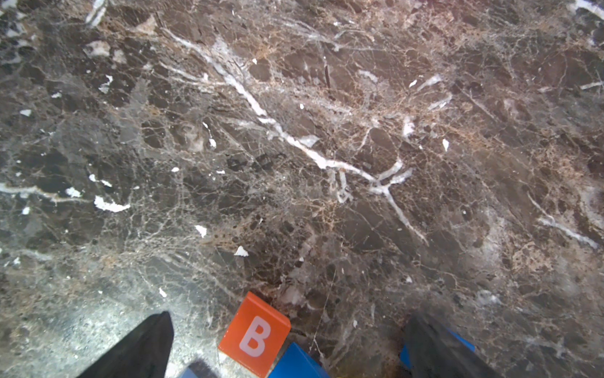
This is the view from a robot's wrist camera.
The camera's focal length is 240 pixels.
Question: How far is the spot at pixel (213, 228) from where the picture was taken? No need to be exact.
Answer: 15 centimetres

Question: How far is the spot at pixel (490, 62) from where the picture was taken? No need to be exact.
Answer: 21 centimetres

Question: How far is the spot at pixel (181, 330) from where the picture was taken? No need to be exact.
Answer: 14 centimetres

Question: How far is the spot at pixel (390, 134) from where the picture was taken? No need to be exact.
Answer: 18 centimetres

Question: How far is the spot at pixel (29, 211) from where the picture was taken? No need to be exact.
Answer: 14 centimetres

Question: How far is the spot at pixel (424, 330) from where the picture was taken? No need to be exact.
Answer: 9 centimetres

